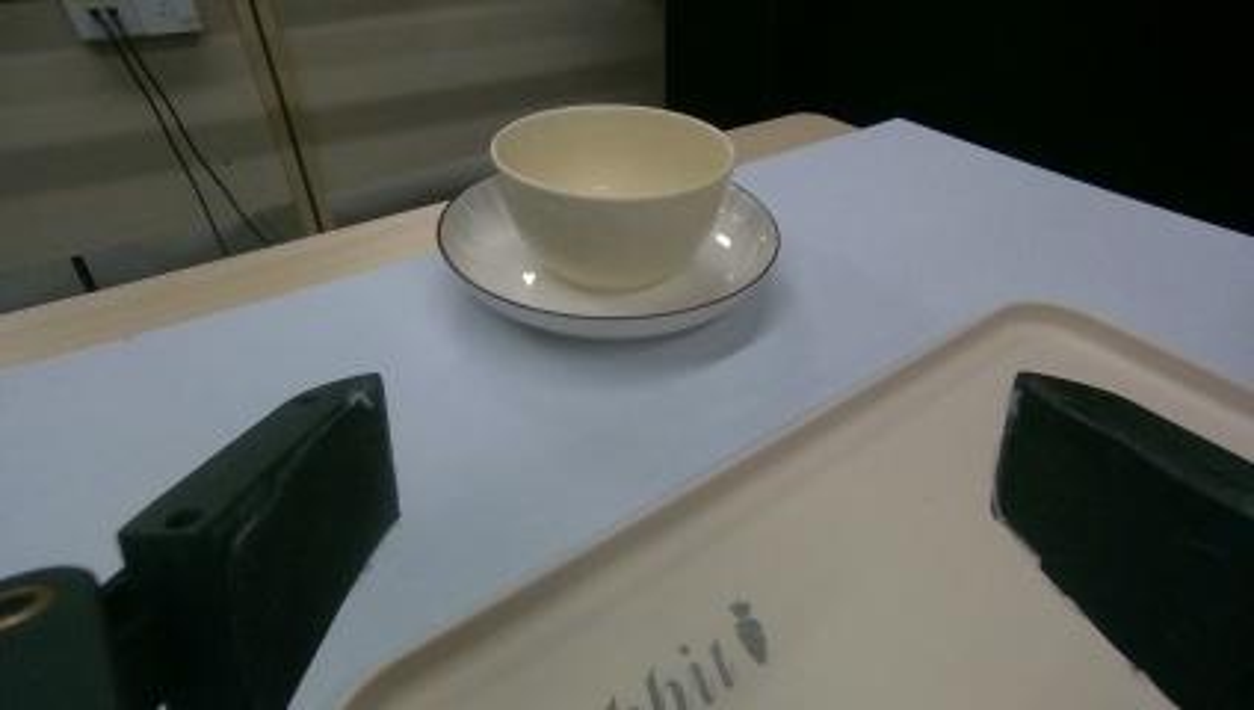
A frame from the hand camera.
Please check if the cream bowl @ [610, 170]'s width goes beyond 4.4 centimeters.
yes
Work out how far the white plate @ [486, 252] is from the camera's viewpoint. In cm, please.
35.5
